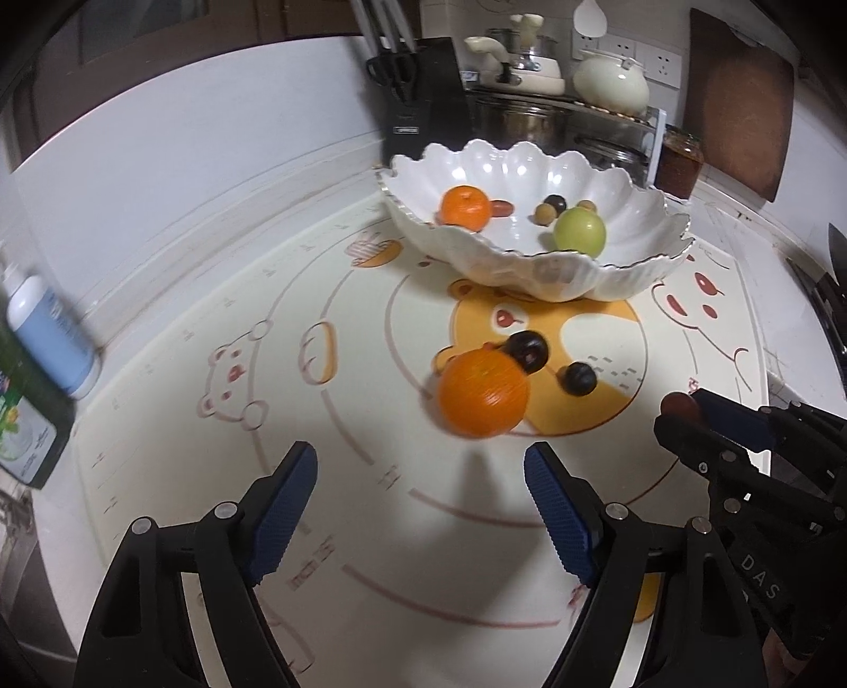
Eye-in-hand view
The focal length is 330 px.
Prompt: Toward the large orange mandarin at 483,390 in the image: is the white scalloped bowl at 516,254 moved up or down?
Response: down

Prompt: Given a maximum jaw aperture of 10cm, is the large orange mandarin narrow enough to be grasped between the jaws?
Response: yep

